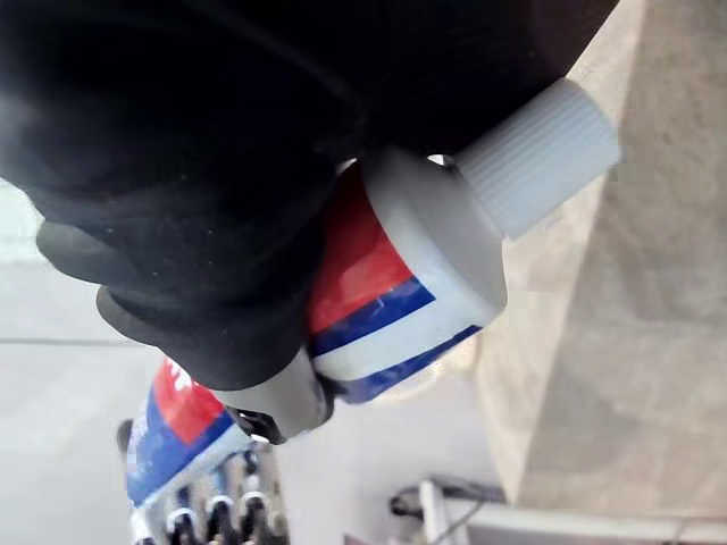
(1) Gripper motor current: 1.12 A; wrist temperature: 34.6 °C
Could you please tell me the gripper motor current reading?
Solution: The gripper motor current is 1.12 A.
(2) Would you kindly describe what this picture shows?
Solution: A dark gripper is in front of a white container with a ridged white cap and red and blue markings, with a beige surface on the right and a blurry pale background with some dark and metallic parts below.
(3) Give the depth of the white cap at column 535, row 142 relative to the camera. Roughly is fine. Use a full sentence.
Solution: The camera is separated from the white cap at column 535, row 142 by 71 millimetres.
(4) Does the spot at pixel column 658, row 124 fall at a range of less than 65 millimetres from the camera? Reply YES or NO.
Solution: NO
(5) Tell me the distance from the viewpoint to the spot at pixel column 416, row 148. Roughly is fine. Use a full sentence.
Solution: The distance between the lens and the spot at pixel column 416, row 148 is 74 millimetres.
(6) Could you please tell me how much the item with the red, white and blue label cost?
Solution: I'm sorry, but the price can't be told from this photo.
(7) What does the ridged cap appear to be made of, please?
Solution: It appears to be made of plastic.
